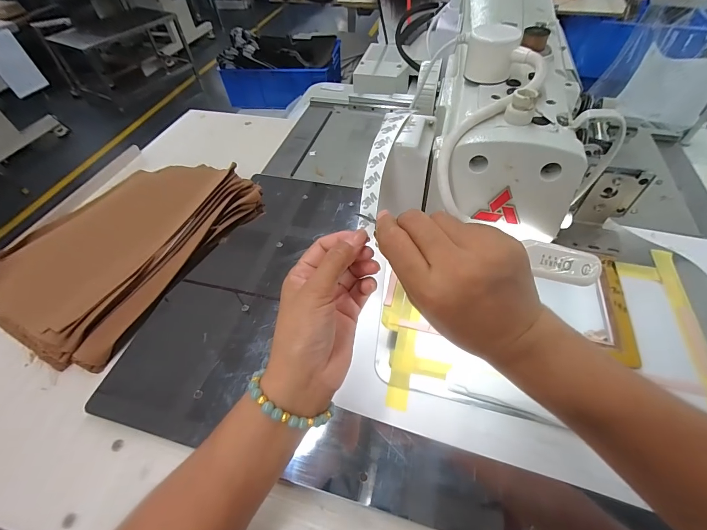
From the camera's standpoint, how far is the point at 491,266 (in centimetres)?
19.3

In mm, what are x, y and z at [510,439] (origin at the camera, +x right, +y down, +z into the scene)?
(161, 178, 335)

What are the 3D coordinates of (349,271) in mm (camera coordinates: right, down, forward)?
(-4, 6, 294)

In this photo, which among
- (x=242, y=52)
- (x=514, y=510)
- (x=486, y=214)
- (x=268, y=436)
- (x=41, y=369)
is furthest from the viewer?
(x=242, y=52)

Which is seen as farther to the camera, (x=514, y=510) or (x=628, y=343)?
(x=628, y=343)

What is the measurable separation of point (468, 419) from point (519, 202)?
23.3 centimetres

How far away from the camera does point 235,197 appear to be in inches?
22.13

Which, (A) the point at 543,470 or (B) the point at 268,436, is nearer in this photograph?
(B) the point at 268,436

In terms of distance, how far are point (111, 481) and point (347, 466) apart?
24.7cm

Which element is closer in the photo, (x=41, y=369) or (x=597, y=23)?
(x=41, y=369)

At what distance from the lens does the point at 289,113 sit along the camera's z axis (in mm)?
1108

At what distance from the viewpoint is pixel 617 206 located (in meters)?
0.471

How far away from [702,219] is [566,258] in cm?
53.1

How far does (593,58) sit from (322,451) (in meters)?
1.741

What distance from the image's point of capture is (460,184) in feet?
0.853

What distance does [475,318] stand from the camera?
7.89 inches

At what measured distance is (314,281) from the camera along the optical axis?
235 millimetres

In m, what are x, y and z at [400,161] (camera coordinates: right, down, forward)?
(0.038, -0.083, 0.264)

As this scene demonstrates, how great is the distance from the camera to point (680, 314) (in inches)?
16.43

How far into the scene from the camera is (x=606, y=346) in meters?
0.398

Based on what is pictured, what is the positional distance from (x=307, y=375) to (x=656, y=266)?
0.530 metres

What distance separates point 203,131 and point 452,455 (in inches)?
32.22

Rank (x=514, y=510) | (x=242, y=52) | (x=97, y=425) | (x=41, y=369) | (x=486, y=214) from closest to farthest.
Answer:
(x=486, y=214), (x=514, y=510), (x=97, y=425), (x=41, y=369), (x=242, y=52)
